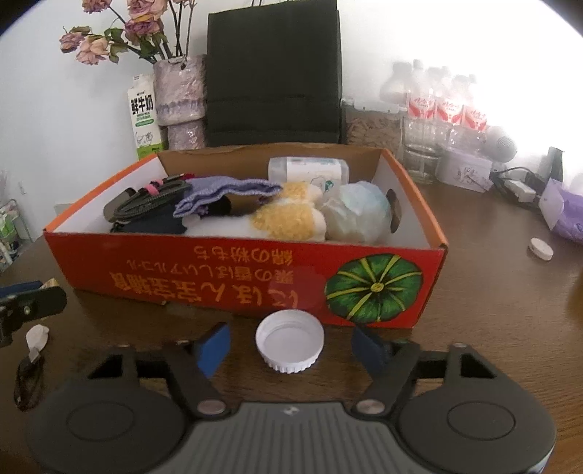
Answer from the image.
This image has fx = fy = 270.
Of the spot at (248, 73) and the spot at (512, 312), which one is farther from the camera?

The spot at (248, 73) lies farther out.

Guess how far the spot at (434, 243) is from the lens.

About 14.3 centimetres from the camera.

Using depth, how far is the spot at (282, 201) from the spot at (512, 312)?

Straight line: 22.6 centimetres.

